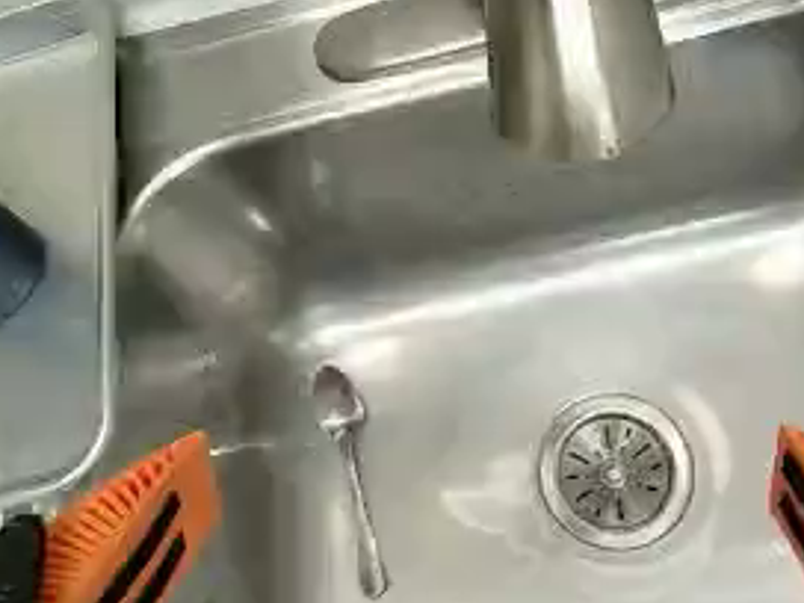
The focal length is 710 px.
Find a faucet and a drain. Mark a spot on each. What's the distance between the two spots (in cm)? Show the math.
Faucet: at (571, 31), depth ≈ 18.1 cm
Drain: at (613, 462), depth ≈ 53.0 cm
Difference in the image plane ≈ 21.3 cm
Depth difference = 53.0 - 18.1 = 34.9 cm
Distance = √(difference in the image plane² + depth difference²) = √(21.3² + 34.9²) = 40.9 cm
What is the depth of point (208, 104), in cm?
43.9
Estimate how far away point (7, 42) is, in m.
0.463
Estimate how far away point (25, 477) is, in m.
0.340
